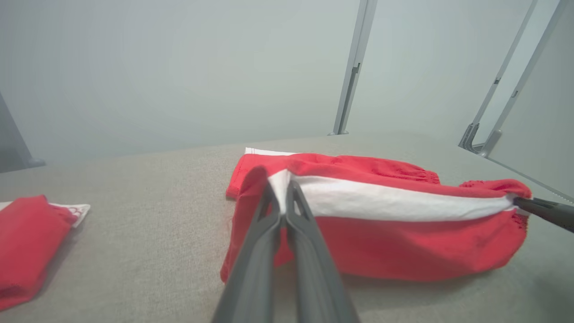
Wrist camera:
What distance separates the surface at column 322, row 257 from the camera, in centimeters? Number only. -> 6.3
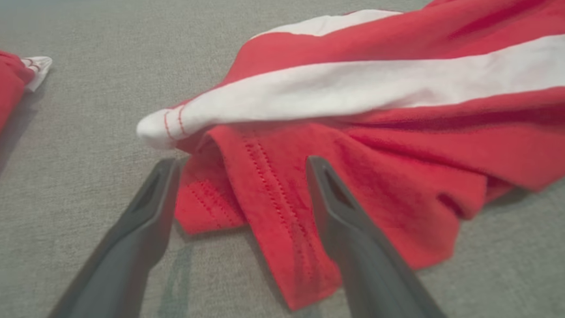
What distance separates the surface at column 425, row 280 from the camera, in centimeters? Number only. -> 14.6
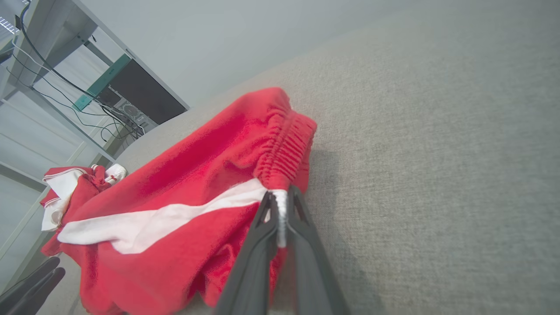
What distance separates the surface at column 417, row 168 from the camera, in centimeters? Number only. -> 11.7
